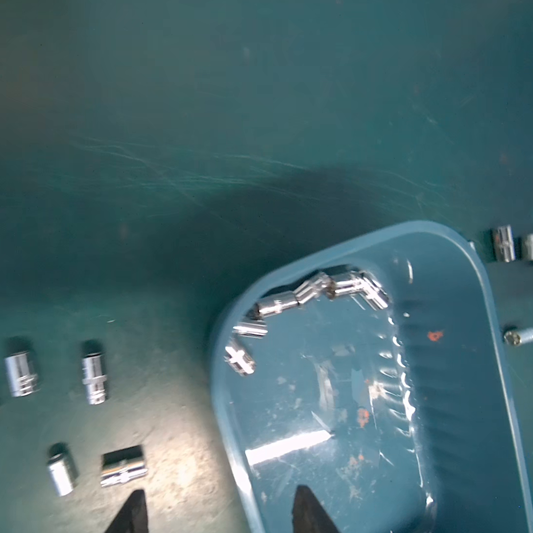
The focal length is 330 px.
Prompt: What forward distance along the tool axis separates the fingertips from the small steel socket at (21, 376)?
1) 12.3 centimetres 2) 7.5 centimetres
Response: 2) 7.5 centimetres

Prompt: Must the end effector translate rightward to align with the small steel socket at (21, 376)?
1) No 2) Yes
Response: 1) No

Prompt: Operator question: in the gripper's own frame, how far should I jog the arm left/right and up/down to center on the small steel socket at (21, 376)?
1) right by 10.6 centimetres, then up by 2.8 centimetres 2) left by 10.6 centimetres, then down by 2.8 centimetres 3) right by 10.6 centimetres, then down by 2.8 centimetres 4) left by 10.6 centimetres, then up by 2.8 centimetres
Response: 2) left by 10.6 centimetres, then down by 2.8 centimetres

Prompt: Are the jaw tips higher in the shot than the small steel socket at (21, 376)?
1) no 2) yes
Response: 1) no

